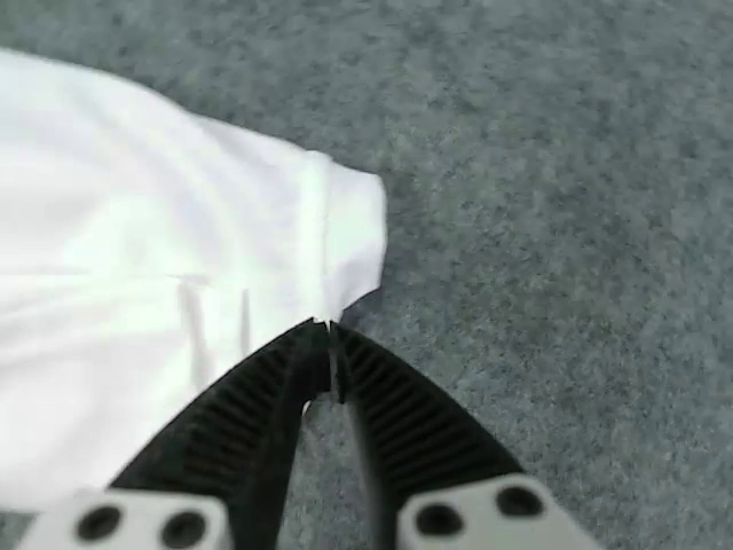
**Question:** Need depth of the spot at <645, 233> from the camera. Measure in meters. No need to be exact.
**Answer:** 0.23 m

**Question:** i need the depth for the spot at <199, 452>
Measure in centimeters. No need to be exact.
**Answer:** 9 cm

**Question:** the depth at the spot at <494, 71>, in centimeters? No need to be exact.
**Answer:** 21 cm

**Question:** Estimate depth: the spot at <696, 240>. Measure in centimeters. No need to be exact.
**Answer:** 24 cm

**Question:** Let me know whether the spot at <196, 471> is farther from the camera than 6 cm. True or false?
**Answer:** true

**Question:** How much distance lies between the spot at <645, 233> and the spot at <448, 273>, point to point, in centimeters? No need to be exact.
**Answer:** 9 cm

